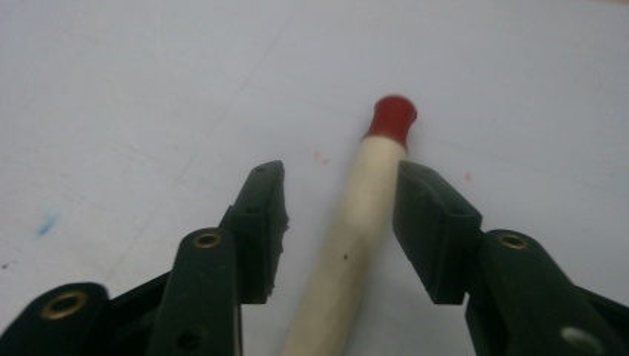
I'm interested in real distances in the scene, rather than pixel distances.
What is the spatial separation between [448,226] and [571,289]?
0.94 inches

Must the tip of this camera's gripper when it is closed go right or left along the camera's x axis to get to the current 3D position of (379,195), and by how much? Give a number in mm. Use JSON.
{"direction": "right", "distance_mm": 18}

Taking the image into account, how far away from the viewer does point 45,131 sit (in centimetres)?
18.5

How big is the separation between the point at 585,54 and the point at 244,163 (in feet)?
0.70

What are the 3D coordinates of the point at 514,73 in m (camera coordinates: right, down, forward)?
(0.119, -0.062, 0.191)

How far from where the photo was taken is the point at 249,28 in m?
0.22

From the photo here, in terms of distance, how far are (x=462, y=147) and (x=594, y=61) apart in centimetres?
10.8

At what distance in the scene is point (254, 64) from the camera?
204 mm

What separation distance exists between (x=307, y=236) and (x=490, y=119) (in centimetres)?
11.9

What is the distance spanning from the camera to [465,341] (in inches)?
4.89

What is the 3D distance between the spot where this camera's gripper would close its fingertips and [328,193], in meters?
0.05

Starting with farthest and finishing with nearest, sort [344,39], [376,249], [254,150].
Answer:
1. [344,39]
2. [254,150]
3. [376,249]

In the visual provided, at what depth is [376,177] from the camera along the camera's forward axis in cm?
13.6

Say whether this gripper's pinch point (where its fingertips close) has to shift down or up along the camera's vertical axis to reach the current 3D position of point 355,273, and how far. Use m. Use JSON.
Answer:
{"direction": "down", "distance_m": 0.031}

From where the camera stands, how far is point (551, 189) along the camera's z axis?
0.504 ft

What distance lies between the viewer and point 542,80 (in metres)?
0.19

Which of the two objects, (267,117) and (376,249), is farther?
(267,117)

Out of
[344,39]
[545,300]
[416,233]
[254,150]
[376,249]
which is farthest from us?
[344,39]

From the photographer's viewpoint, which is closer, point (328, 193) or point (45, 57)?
point (328, 193)

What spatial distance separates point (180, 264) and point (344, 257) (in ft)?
0.25

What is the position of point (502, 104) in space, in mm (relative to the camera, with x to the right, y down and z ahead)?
(106, -41, 180)

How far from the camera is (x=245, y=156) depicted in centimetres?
17.1

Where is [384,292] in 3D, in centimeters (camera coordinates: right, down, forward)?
(3.0, 4.8, 13.4)

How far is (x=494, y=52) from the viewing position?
0.654ft

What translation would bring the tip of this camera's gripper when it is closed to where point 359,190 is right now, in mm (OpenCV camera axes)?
(11, -1, 24)

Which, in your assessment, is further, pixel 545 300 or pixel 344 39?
pixel 344 39
